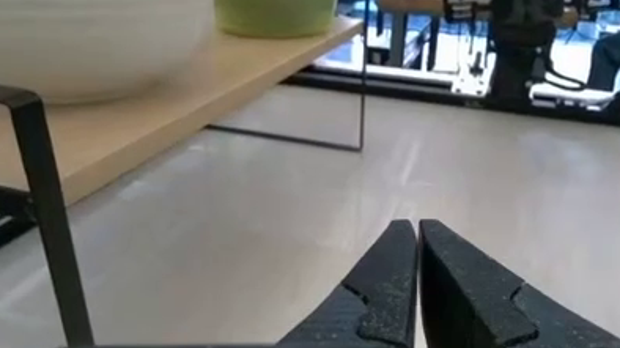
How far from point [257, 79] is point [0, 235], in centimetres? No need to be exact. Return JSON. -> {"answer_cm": 28}
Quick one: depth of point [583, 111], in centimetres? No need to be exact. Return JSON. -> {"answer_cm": 70}
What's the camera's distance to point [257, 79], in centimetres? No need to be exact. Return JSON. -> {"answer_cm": 33}
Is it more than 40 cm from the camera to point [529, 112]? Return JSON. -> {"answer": true}
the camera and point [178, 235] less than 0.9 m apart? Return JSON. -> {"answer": true}
